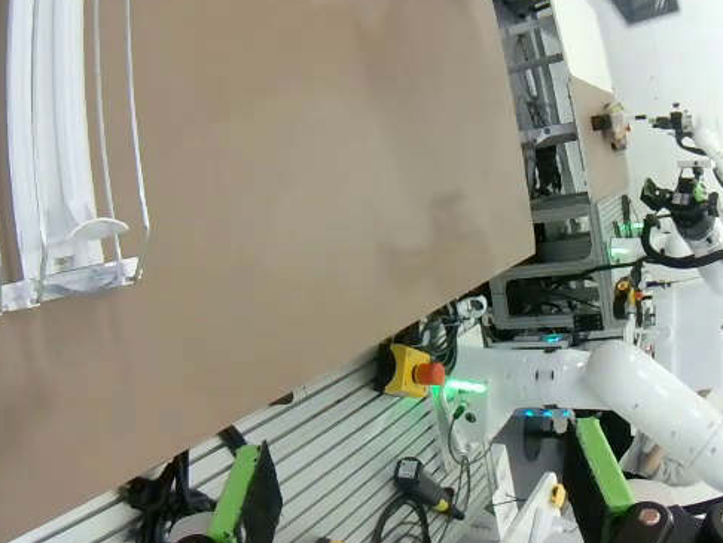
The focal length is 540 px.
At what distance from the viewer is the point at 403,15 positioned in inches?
29.86

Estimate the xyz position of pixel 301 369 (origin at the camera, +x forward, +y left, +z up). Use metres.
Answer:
(0.544, 0.063, -0.100)

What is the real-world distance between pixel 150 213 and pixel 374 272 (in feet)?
1.000

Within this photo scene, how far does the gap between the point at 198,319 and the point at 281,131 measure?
21.6 cm

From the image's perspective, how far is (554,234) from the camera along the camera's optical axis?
2999 mm

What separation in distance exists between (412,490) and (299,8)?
0.769m

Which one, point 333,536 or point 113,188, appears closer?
point 113,188

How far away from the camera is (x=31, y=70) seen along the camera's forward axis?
0.329 m

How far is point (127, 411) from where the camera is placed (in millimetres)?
385

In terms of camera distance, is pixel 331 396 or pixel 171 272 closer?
pixel 171 272

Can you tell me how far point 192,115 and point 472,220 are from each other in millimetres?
552

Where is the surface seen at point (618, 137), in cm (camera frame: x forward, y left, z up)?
(249.0, -130.4, 70.4)

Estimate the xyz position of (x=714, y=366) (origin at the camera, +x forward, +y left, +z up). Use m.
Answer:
(2.520, -1.965, -0.521)

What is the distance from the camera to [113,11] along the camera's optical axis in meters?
0.388

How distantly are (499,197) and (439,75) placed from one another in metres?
0.274

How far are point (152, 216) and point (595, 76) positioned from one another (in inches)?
109.91

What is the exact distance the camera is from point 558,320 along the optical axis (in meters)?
2.805

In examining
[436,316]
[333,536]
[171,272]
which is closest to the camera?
[171,272]

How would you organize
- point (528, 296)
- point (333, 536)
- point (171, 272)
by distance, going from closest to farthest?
point (171, 272) → point (333, 536) → point (528, 296)

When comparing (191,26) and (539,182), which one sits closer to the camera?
(191,26)

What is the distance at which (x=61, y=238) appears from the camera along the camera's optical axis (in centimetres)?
34.3

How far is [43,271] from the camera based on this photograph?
310mm

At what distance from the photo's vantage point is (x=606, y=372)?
31.52 inches
